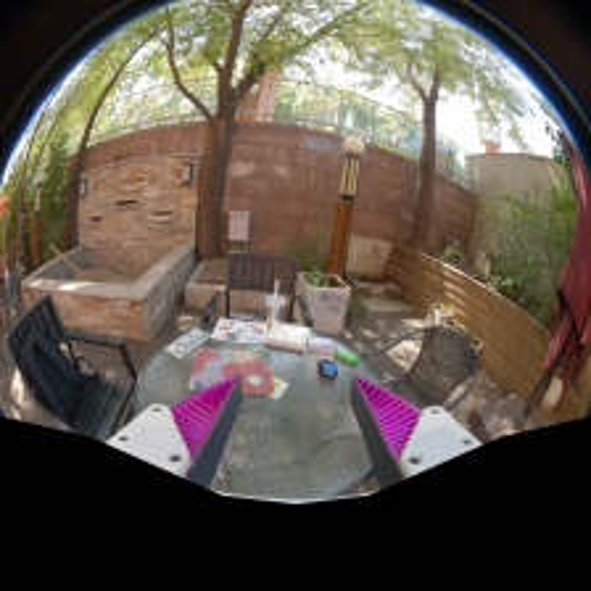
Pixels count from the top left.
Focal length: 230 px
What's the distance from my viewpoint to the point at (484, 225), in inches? 152.1 inches from the camera.
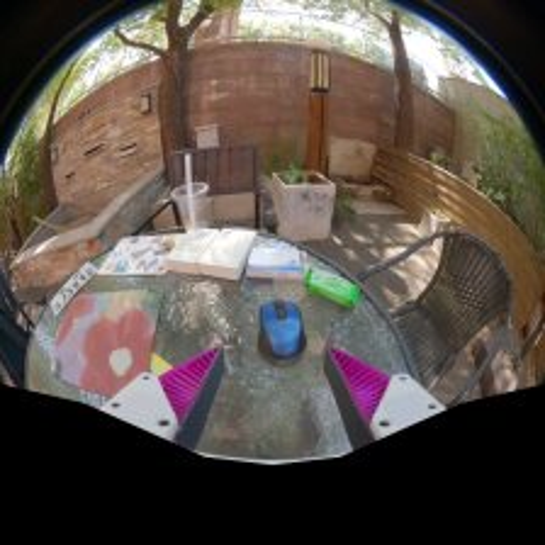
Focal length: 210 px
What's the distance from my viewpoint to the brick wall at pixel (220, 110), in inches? 91.5 inches from the camera.
